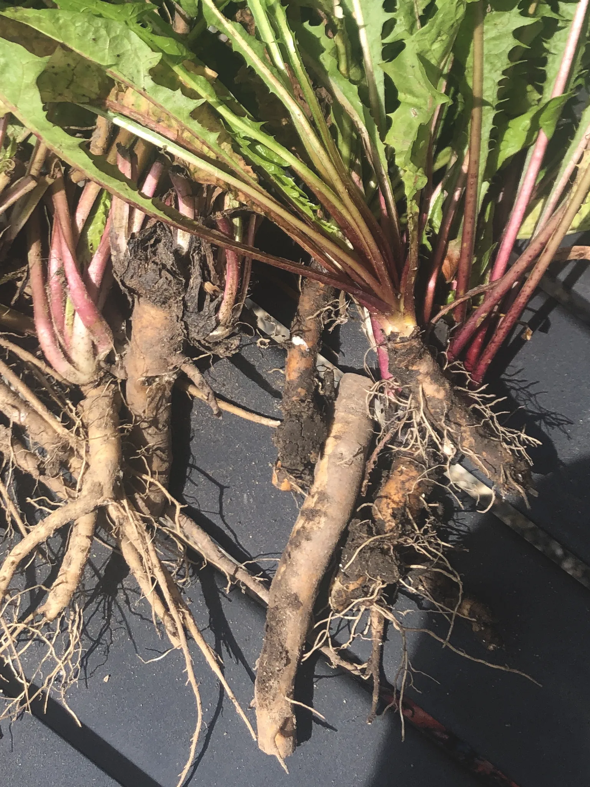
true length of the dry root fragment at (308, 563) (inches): 6
